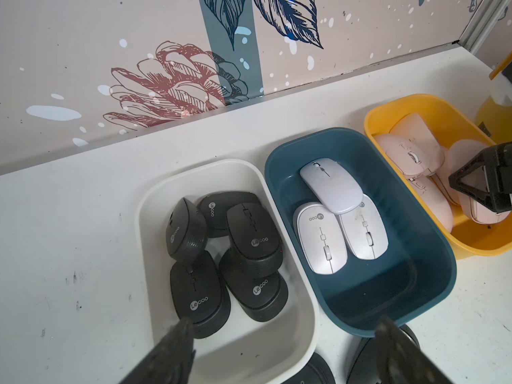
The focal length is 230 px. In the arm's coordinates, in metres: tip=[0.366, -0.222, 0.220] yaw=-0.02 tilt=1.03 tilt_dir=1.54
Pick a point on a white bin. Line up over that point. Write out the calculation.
White bin: at (224, 178)
Where the gripper would land: (279, 341)
Error right in the picture ~ -0.081 m
Error up in the picture ~ 0.190 m
Picture right, in the arm's axes = (cos(yaw), sin(yaw)) = (cos(-0.02), sin(-0.02)) = (1.000, -0.020)
Picture up, in the arm's axes = (-sin(yaw), cos(yaw)) = (0.020, 1.000)
Move = error right * picture right + error up * picture up = -0.081 * (1.000, -0.020) + 0.190 * (0.020, 1.000) = (-0.077, 0.192) m
New position = tip + move = (0.366, -0.222) + (-0.077, 0.192) = (0.289, -0.030) m
Length of the move = sqrt((-0.077)**2 + 0.192**2) = 0.207 m
Lined up before the move (within 0.02 m)? 0.207 >= 0.02, so no
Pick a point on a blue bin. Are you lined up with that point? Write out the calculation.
Blue bin: at (416, 225)
Where the gripper would land: (279, 341)
Error right in the picture ~ 0.176 m
Error up in the picture ~ 0.119 m
Picture right, in the arm's axes = (cos(yaw), sin(yaw)) = (cos(-0.02), sin(-0.02)) = (1.000, -0.020)
Picture up, in the arm's axes = (-sin(yaw), cos(yaw)) = (0.020, 1.000)
Move = error right * picture right + error up * picture up = 0.176 * (1.000, -0.020) + 0.119 * (0.020, 1.000) = (0.178, 0.115) m
New position = tip + move = (0.366, -0.222) + (0.178, 0.115) = (0.544, -0.107) m
Length of the move = sqrt(0.178**2 + 0.115**2) = 0.212 m
Lined up (within 0.02 m)? 0.212 >= 0.02, so no
